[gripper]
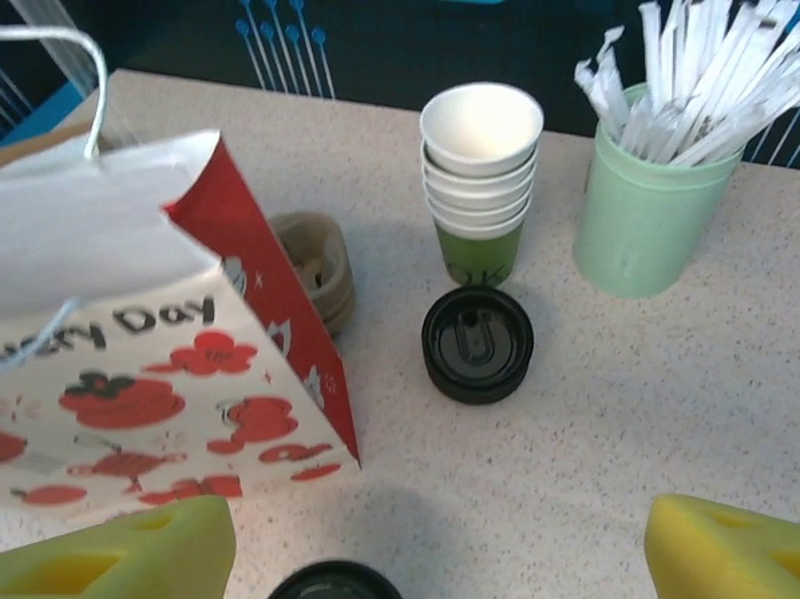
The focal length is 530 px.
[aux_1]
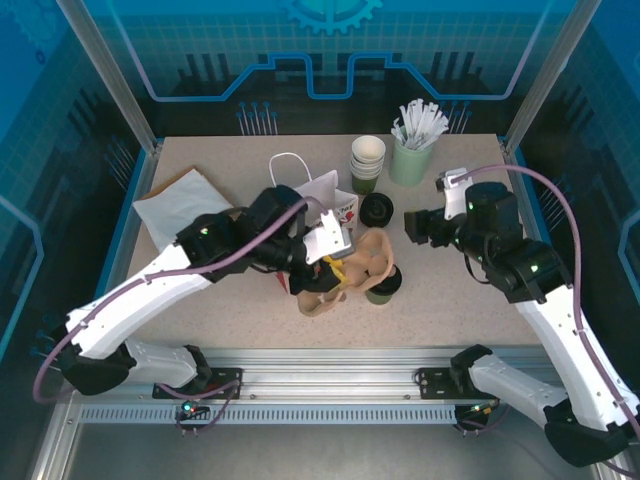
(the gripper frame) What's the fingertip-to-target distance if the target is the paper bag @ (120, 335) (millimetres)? 195 mm.
